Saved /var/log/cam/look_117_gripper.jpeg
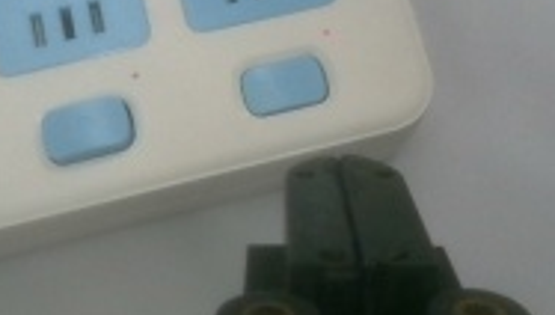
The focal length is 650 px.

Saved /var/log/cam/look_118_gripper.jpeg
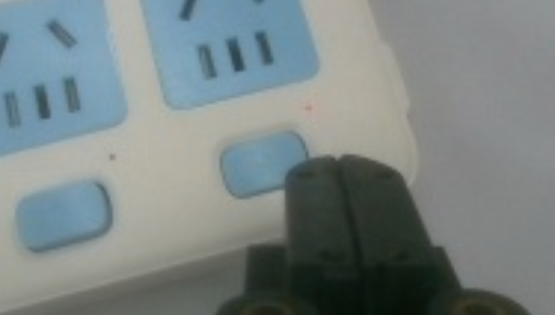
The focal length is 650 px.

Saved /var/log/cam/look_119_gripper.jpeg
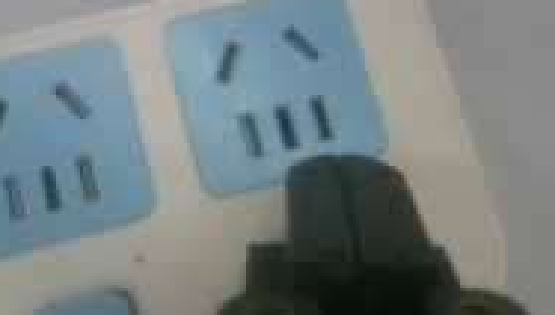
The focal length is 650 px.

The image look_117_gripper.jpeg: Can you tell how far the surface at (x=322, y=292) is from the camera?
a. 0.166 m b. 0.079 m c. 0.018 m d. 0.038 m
b

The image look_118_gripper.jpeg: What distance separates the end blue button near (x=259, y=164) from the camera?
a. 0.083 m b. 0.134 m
b

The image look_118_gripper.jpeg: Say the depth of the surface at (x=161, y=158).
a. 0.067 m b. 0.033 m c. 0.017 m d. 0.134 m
d

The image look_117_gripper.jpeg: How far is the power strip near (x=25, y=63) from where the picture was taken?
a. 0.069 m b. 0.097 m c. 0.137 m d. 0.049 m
c

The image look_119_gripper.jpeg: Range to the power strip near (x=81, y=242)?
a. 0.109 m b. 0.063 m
a

